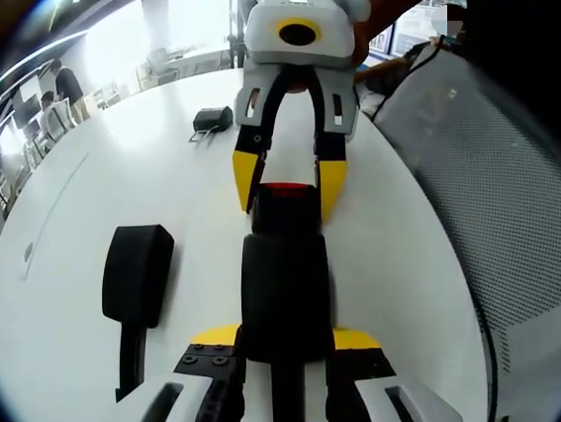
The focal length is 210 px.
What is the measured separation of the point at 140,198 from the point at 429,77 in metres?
0.395

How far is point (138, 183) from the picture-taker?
0.677 ft

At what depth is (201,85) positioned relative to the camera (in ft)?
1.456

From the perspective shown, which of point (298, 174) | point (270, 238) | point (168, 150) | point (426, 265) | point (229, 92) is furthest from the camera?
point (229, 92)

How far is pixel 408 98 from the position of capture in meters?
0.234

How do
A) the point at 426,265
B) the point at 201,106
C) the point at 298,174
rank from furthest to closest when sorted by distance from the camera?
the point at 201,106 → the point at 298,174 → the point at 426,265

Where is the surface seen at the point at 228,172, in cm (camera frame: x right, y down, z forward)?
(-5.4, -4.0, 21.0)

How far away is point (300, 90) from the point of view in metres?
0.180

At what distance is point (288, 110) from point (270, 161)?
0.140m

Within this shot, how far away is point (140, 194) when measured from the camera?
0.637ft

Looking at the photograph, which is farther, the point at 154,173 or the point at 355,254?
the point at 154,173

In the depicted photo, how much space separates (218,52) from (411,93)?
210.8cm

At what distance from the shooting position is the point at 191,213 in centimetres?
17.6

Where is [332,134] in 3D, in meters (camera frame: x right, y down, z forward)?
(0.040, -0.060, 0.152)

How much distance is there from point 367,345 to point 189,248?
0.463 feet

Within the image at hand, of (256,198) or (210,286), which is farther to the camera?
(256,198)

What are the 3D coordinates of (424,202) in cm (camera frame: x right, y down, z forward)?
(15.5, -1.2, 18.7)

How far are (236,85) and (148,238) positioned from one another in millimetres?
419

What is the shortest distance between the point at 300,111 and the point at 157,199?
243 millimetres

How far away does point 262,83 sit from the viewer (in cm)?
15.1

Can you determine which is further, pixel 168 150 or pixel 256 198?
pixel 168 150

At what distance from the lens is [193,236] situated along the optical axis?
16.1 centimetres

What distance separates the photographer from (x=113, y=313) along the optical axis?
0.096m
